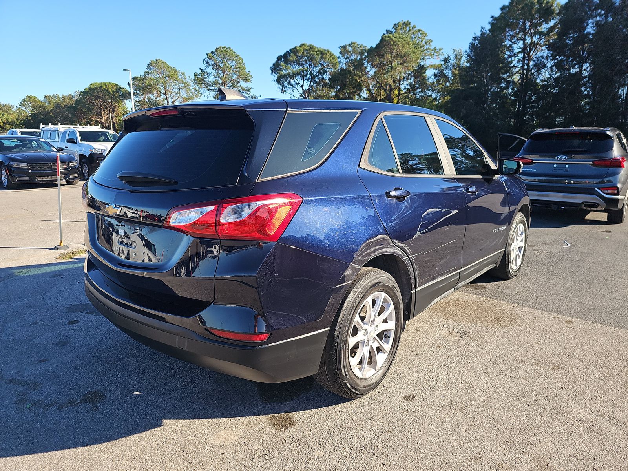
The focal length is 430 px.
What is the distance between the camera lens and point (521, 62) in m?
35.1

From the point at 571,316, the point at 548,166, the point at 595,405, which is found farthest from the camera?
the point at 548,166

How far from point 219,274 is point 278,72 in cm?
7888

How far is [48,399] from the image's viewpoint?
8.63ft

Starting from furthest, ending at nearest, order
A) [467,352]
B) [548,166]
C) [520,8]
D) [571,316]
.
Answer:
[520,8] → [548,166] → [571,316] → [467,352]

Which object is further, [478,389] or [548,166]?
[548,166]

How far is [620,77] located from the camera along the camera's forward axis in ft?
91.4

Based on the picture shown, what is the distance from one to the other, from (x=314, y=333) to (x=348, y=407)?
661 mm

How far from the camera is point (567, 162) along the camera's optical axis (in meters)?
7.83

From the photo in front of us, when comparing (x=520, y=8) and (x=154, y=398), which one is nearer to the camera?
(x=154, y=398)

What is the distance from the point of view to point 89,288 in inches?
112

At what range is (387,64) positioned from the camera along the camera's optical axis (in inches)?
1964

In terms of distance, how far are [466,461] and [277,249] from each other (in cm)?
143

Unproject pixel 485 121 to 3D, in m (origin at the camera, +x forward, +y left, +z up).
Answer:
(34.53, -13.84, 9.21)

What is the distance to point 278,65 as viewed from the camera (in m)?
75.4

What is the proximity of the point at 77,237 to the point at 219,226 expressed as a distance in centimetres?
582

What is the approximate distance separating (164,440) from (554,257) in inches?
218

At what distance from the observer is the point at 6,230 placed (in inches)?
288

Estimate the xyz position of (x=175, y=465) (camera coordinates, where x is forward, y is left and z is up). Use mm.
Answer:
(2135, 691, -1150)

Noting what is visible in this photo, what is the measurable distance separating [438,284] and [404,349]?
57 centimetres

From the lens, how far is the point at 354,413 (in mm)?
2551

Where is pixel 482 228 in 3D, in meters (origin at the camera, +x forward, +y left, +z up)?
(3.95, -1.56, 0.06)
